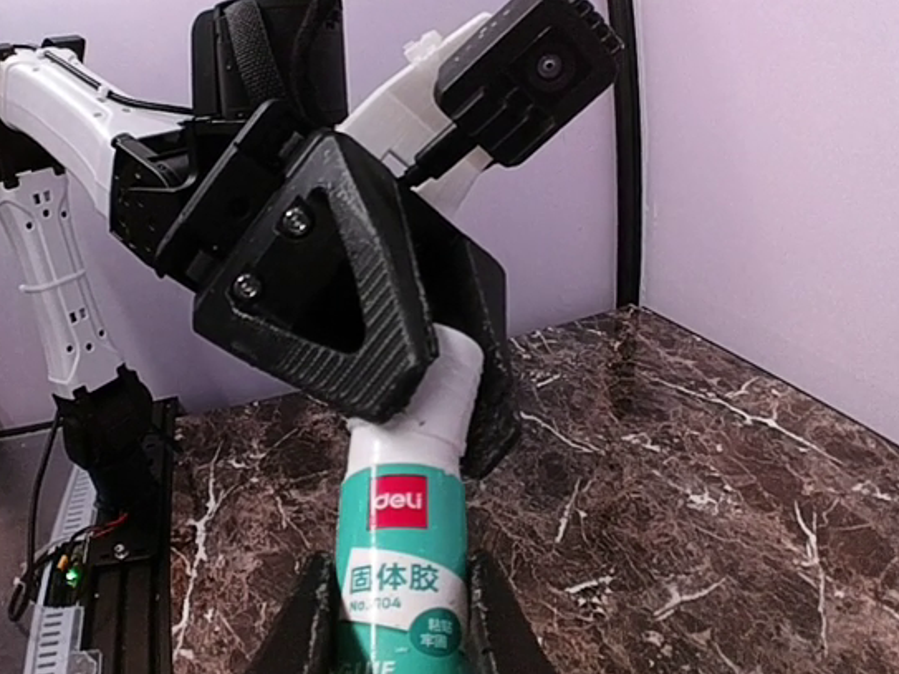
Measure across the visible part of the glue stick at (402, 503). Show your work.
Real size ~ 2.1 cm
Endpoints: (340, 501), (466, 506)
Size in the image = sqrt((466 - 340)**2 + (506 - 501)**2) = 126 px
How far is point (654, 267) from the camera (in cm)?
84.8
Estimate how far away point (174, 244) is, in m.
0.161
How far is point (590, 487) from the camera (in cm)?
48.4
